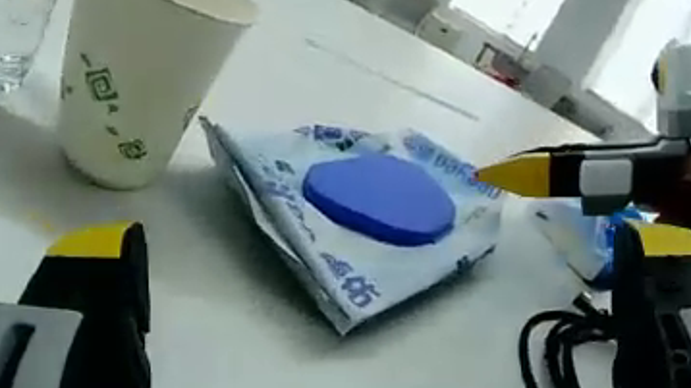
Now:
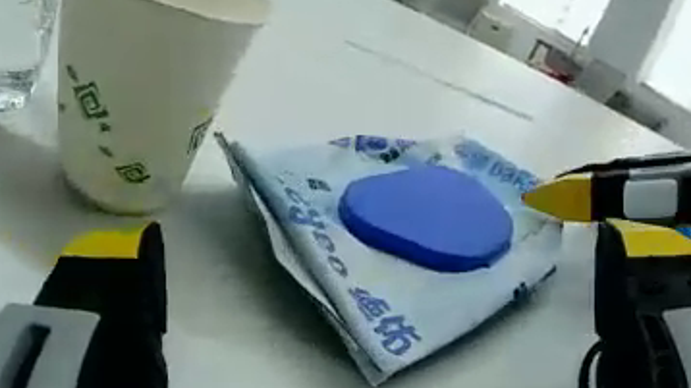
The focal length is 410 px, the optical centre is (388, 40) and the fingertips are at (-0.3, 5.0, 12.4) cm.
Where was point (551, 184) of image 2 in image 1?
[504, 164]
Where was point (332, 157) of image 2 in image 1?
[295, 143]
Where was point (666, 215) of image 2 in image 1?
[621, 192]
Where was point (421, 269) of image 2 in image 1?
[377, 241]
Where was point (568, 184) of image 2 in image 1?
[524, 162]
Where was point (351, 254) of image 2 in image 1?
[318, 225]
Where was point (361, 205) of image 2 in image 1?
[322, 185]
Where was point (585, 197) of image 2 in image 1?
[544, 174]
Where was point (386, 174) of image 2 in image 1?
[342, 160]
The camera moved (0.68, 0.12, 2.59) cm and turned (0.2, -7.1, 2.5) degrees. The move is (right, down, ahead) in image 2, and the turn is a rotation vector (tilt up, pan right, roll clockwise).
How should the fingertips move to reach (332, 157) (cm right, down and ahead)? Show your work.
Match in image 1: (295, 143)
Lens distortion: too large to triangulate
Depth ≈ 20.1 cm
Right of the camera ≈ -2.8 cm
Down from the camera ≈ 5.9 cm
Offset = (right, down, depth) - fingertips = (-2.8, 5.9, 20.1) - (-0.3, 5.0, 12.4) = (-2.5, 0.9, 7.7) cm
If I closed now, would that point be between the fingertips? no
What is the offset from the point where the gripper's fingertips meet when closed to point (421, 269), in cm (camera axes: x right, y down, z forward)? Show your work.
Match in image 1: (377, 241)
Lens distortion: too large to triangulate
Depth ≈ 14.8 cm
Right of the camera ≈ 1.3 cm
Down from the camera ≈ 9.3 cm
Offset = (right, down, depth) - fingertips = (1.3, 9.3, 14.8) - (-0.3, 5.0, 12.4) = (1.6, 4.3, 2.4) cm
If I closed now, would that point be between the fingertips? no
